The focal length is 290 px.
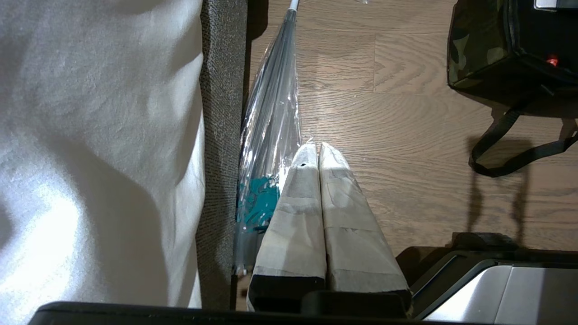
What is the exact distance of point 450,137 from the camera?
60.8 centimetres

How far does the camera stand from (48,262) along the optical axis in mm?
117

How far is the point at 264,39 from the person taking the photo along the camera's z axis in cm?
63.0

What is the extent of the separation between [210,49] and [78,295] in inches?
10.11

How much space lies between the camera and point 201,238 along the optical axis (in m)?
0.31

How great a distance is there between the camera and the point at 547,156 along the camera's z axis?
0.60 meters

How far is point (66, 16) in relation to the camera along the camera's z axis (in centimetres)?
13.3

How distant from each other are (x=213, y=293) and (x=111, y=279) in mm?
242

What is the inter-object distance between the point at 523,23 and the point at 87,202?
1.987ft

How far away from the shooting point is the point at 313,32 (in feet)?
2.06

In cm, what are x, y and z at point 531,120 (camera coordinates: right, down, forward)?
(50.3, -9.7, 60.4)

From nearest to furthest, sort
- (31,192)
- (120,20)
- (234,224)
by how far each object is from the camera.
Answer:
(31,192) → (120,20) → (234,224)

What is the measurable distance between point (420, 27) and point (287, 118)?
13.63 inches

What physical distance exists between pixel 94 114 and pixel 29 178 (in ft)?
0.17

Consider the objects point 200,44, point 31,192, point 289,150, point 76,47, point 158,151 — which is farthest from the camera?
point 289,150

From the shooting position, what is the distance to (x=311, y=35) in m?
0.63

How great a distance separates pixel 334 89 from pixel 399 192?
25.3 cm

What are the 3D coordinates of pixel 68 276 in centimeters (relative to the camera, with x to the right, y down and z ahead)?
(-9.2, 4.5, 12.2)

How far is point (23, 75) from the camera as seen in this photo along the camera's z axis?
0.12 m

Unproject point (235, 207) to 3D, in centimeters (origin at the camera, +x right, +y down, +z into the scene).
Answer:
(-8.6, 6.5, 47.2)

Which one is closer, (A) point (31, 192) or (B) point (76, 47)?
(A) point (31, 192)

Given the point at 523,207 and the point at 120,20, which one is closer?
the point at 120,20

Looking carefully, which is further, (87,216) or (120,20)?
(120,20)
